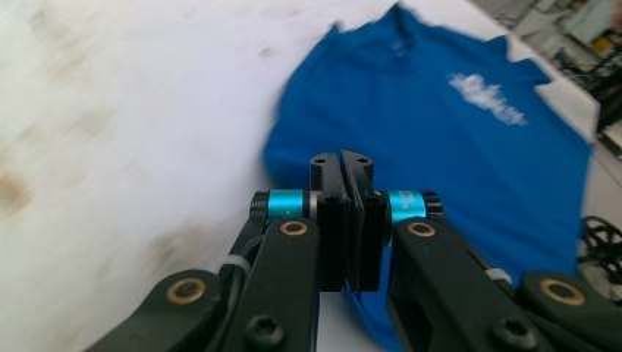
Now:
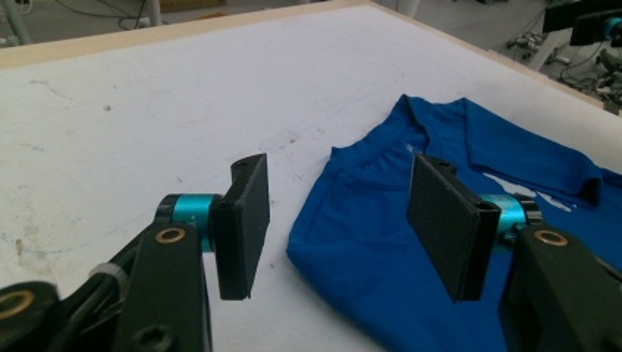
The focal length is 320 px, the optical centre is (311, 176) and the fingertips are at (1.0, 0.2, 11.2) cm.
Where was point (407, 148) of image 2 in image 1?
[393, 46]
